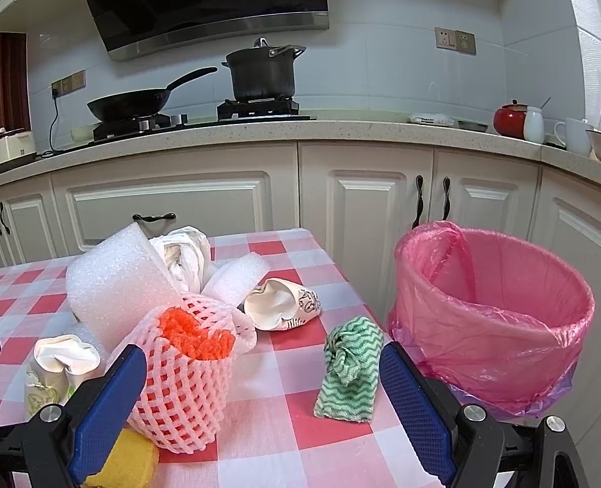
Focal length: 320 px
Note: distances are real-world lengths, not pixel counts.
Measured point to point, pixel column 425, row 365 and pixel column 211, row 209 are 596 millimetres apart.
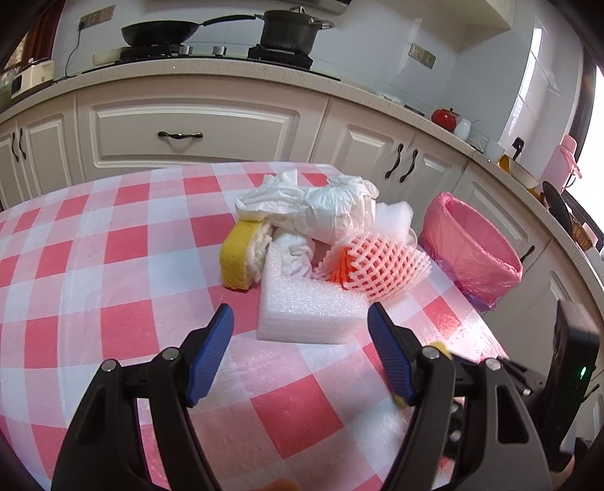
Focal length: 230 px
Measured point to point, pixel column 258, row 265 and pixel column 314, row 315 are 67 millimetres apart.
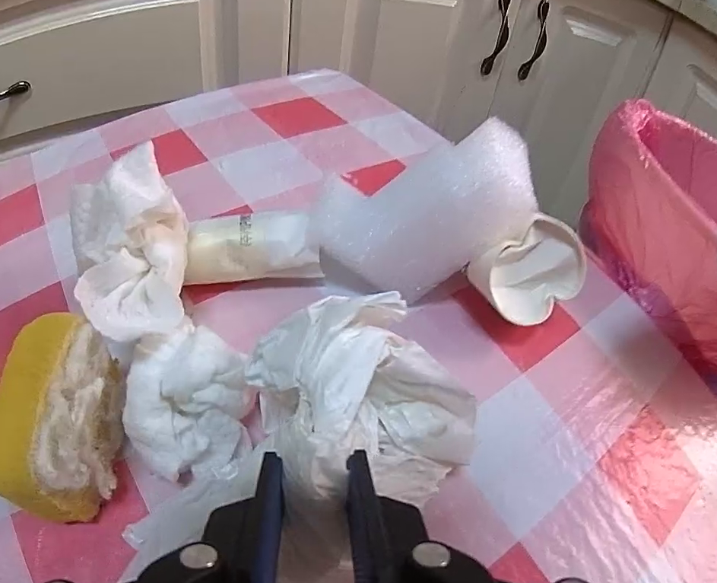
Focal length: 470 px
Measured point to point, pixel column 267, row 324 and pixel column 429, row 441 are 104 millimetres apart.
